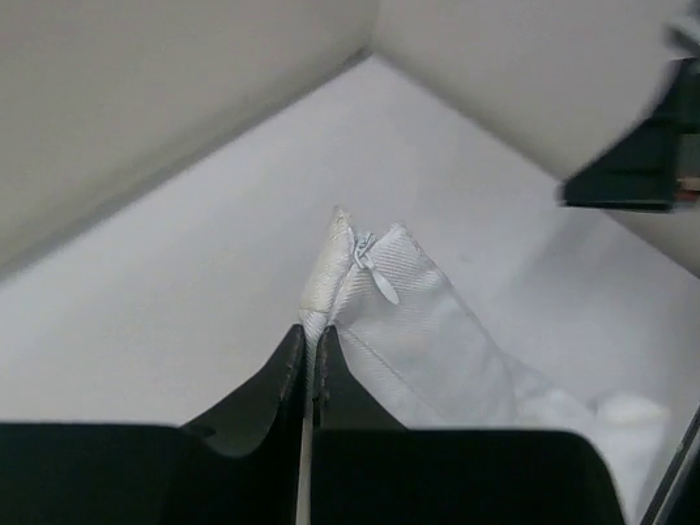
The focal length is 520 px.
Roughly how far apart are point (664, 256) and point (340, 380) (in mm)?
796

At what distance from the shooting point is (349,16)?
808mm

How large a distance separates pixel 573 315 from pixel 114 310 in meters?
0.572

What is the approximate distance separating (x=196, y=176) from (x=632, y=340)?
61.7cm

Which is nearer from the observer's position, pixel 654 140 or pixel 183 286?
pixel 654 140

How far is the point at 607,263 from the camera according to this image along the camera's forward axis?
729mm

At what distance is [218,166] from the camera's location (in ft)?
2.352

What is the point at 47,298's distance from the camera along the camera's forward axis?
577mm

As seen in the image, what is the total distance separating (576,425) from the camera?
58.9 centimetres

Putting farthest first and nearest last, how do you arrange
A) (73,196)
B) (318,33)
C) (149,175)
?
(318,33)
(149,175)
(73,196)

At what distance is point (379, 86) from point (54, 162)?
51.7cm

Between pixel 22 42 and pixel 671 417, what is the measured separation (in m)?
0.791

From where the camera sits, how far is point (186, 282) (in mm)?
614

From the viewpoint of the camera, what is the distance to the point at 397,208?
2.381 feet

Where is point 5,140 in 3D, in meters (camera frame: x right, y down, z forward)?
(-0.334, -0.119, 0.485)

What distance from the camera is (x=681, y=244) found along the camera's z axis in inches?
29.68

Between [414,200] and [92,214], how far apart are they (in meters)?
0.432

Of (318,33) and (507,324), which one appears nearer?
(507,324)

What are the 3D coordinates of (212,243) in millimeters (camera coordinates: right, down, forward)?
(-176, -24, 649)

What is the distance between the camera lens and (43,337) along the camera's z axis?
1.810 feet

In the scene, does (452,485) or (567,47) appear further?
(567,47)

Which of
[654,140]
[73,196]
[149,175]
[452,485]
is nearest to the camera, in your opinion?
[452,485]

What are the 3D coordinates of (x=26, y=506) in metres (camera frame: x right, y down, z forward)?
(-0.020, 0.015, 0.030)
